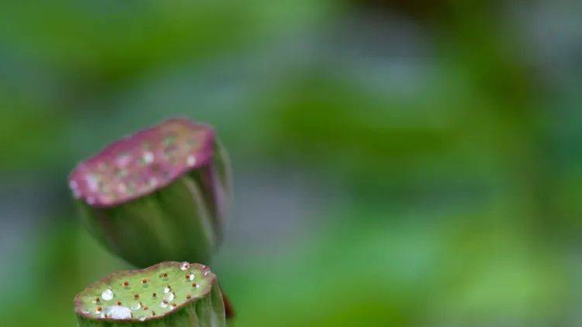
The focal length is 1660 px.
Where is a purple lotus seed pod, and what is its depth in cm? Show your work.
Location: (157, 194)
Endpoints: (82, 212), (229, 175)
Size in pixels = sqrt((229 - 82)^2 + (212 - 175)^2) = 152 px
Physical size ≈ 7.7 cm
Distance = focal length * physical size / size in pixels = 1660 * 7.7 / 152 = 84.1 cm
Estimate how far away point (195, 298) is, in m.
0.749
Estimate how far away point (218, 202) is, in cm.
85.0
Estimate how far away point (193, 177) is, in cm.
83.6
